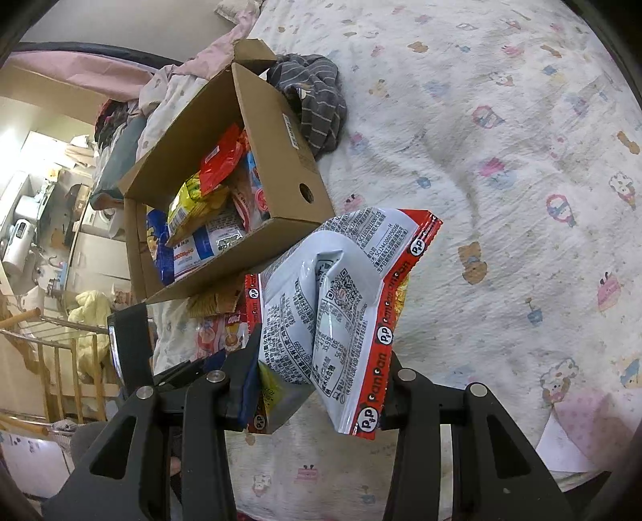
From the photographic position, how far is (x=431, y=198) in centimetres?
17.0

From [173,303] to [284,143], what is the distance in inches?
12.76

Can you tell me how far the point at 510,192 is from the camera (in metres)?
0.121

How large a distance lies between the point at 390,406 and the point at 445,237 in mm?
128

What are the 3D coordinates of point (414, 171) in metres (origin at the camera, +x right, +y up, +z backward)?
(0.087, 0.080, -0.185)

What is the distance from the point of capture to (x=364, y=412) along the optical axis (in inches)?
2.54

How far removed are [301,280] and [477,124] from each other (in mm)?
188

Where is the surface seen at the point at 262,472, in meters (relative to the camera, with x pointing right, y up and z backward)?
(-0.051, -0.214, -0.187)

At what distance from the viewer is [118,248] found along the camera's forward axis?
84.93 inches

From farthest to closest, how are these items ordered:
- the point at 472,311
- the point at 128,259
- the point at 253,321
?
the point at 128,259 → the point at 472,311 → the point at 253,321

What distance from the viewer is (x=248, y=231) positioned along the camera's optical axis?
243 millimetres

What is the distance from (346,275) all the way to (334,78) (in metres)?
0.260

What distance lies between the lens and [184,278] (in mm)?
215

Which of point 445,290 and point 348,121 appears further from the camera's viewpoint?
point 348,121

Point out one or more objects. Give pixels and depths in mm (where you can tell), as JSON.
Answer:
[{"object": "wooden rail", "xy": [58, 374]}, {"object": "cartoon-print bedsheet", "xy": [501, 160], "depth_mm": 126}, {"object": "grey striped cloth", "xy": [317, 104], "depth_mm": 211}, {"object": "box", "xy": [280, 160], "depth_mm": 181}]

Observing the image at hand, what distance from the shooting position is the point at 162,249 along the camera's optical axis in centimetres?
25.4

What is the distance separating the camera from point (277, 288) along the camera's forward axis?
3.82 inches

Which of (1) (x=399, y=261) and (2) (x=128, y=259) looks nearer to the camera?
(1) (x=399, y=261)
